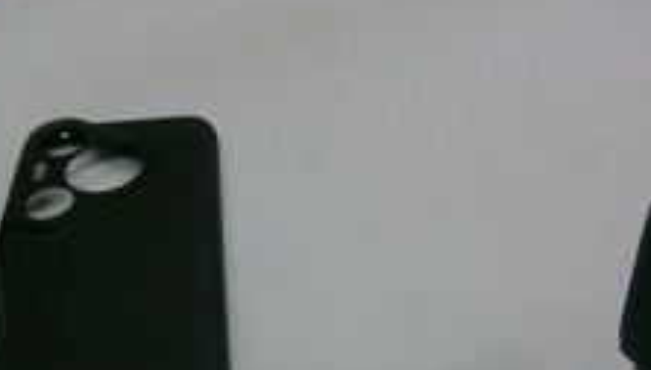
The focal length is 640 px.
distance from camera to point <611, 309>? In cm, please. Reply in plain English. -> The camera sees point <611, 309> at a depth of 20.6 cm.
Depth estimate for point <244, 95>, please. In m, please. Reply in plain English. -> In camera coordinates, point <244, 95> has a depth of 0.289 m.
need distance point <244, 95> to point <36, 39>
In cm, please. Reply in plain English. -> The Euclidean distance from point <244, 95> to point <36, 39> measures 12.5 cm.
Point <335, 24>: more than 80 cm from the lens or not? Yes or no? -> No.
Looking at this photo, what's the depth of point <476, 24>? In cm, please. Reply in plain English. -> The estimated depth of point <476, 24> from the camera is 34.3 cm.
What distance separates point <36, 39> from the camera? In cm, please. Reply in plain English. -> In camera coordinates, point <36, 39> has a depth of 32.2 cm.
